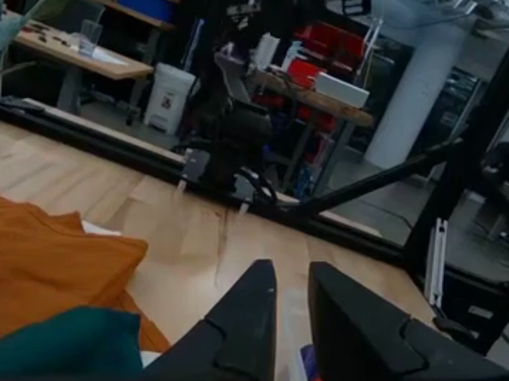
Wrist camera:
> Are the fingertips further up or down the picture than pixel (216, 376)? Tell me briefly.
In the picture, the fingertips appear further up.
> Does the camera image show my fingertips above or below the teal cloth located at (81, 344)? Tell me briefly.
The fingertips appear above the teal cloth located at (81, 344) in the camera image.
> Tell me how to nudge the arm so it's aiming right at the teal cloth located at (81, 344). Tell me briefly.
That's 0.127 meters left and 0.140 meters down.
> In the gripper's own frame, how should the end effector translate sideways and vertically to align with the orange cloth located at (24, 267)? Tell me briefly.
Shift 0.199 meters left and 0.122 meters down.
